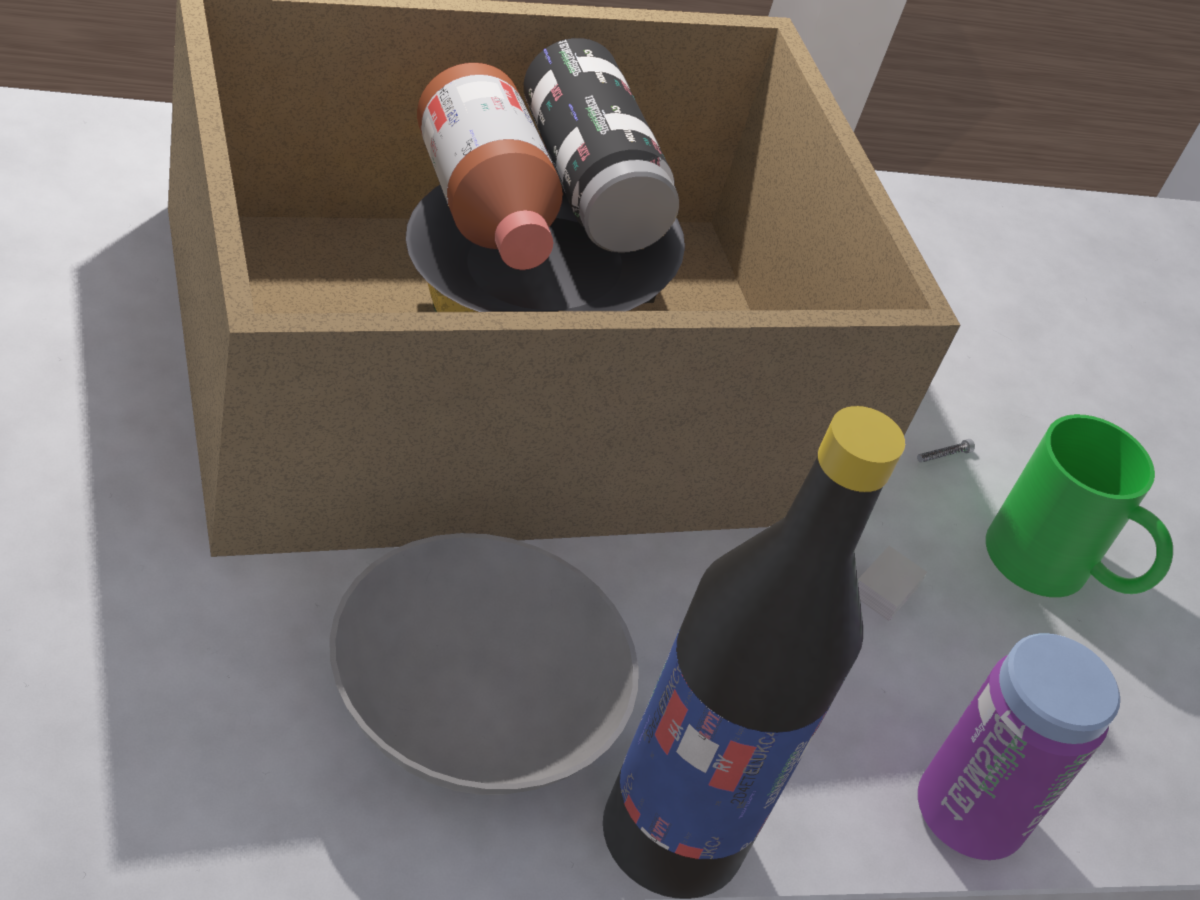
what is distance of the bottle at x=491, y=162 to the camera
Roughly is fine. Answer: around 0.91 m
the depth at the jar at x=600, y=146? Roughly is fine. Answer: around 0.94 m
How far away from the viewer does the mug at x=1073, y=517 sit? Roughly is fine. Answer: around 0.98 m
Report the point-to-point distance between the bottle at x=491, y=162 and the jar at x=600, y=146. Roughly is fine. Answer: around 0.07 m
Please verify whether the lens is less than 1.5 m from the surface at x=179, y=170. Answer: yes
